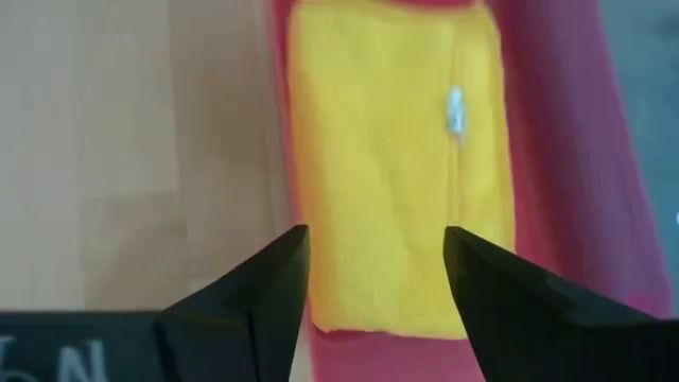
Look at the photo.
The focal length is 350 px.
[request] What's the left/right, up/down, in/out move that gets the jaws onto the yellow towel located at column 393, row 159?
[reply] To get to the yellow towel located at column 393, row 159: 1 inch right, 1 inch up and 2 inches forward.
